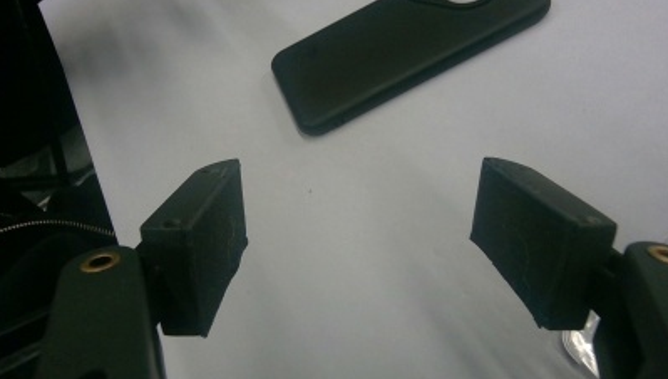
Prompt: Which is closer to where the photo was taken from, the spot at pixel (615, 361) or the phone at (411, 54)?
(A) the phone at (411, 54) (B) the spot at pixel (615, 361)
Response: B

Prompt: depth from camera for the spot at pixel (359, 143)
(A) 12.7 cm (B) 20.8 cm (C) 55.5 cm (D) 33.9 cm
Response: B

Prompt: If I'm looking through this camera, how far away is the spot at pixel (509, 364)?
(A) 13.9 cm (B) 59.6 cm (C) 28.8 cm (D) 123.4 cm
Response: A

